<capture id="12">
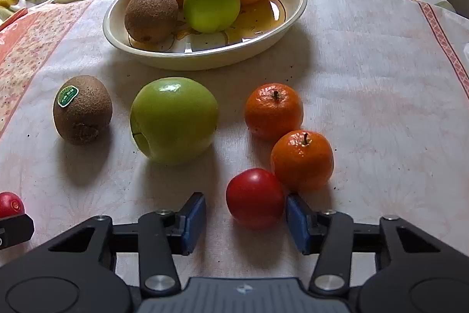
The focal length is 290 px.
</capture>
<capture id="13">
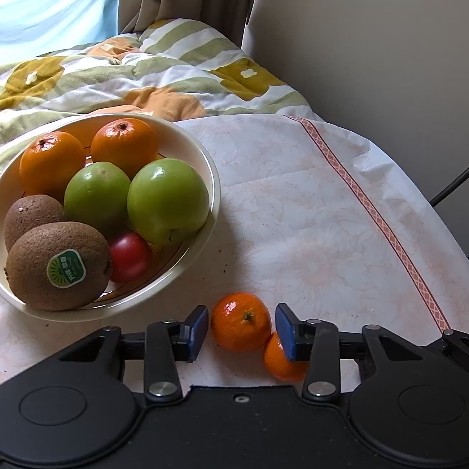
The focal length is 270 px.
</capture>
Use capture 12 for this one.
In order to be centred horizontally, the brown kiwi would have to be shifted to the right.
